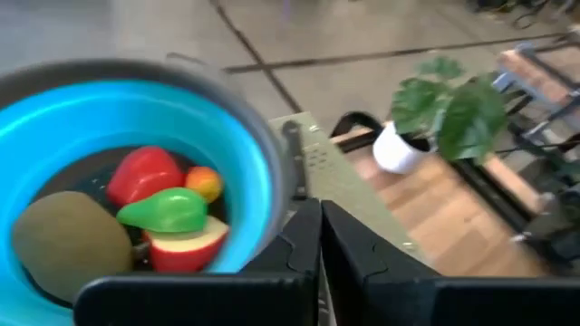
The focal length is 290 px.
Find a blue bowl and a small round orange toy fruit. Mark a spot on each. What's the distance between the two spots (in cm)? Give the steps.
Blue bowl: pixel (89, 107), depth ≈ 21.9 cm
Small round orange toy fruit: pixel (204, 182), depth ≈ 24.0 cm
Difference in the image plane ≈ 10.0 cm
Depth difference = 24.0 - 21.9 = 2.1 cm
Distance = √(difference in the image plane² + depth difference²) = √(10.0² + 2.1²) = 10.2 cm
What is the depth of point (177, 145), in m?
0.259
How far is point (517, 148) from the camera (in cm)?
222.3
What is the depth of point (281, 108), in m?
2.012
